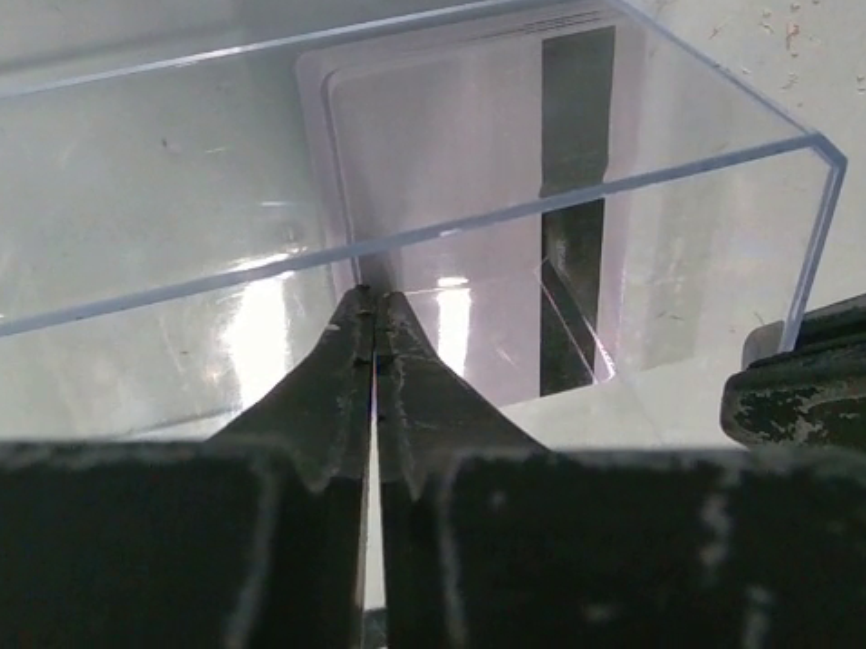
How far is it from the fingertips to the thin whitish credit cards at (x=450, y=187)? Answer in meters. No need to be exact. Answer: 0.03 metres
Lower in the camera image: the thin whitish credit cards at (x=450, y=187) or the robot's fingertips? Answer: the robot's fingertips
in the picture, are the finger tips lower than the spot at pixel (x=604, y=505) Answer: no
